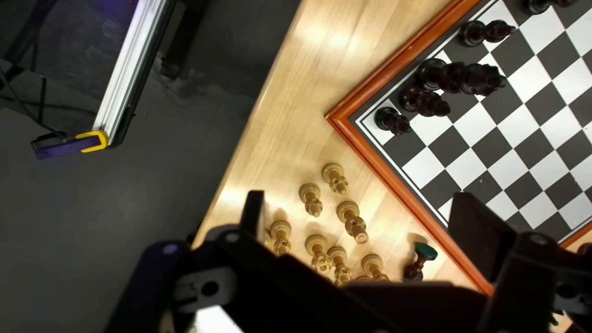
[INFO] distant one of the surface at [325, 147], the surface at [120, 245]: The surface at [120, 245].
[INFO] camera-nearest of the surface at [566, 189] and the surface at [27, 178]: The surface at [566, 189].
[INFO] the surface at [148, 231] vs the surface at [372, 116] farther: The surface at [148, 231].
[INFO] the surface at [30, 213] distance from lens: 1.52 m.
